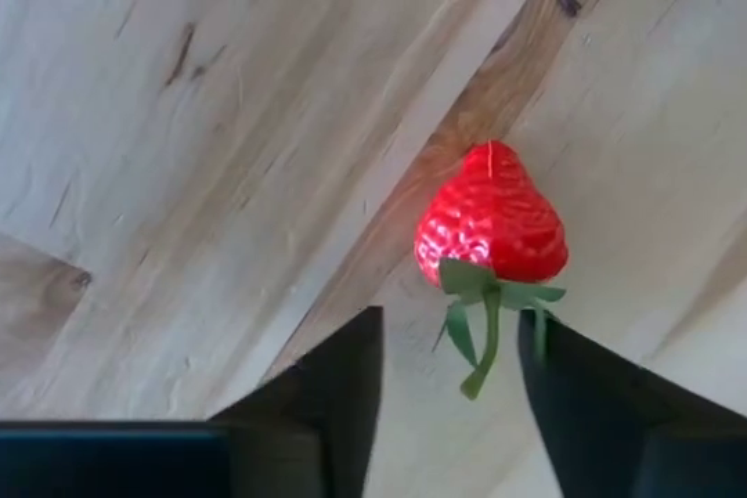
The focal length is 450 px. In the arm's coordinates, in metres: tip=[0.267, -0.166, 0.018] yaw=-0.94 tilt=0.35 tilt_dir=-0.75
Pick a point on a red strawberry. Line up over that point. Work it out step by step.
Red strawberry: at (490, 227)
Going straight down, the gripper lands at: (434, 315)
Offset right in the picture ≈ 0.000 m
Offset up in the picture ≈ 0.030 m
Picture right, in the arm's axes = (cos(yaw), sin(yaw)) = (cos(-0.94), sin(-0.94)) = (0.590, -0.808)
Picture up, in the arm's axes = (-sin(yaw), cos(yaw)) = (0.808, 0.590)
Move = offset right · picture right + offset up · picture up = 0.000 · (0.590, -0.808) + 0.030 · (0.808, 0.590) = (0.024, 0.018) m
New position = tip + move = (0.267, -0.166) + (0.024, 0.018) = (0.291, -0.148) m
Length of the move = √(0.024² + 0.018²) = 0.030 m
Lined up to begin with (within 0.02 m)? 0.030 ≥ 0.02, so no
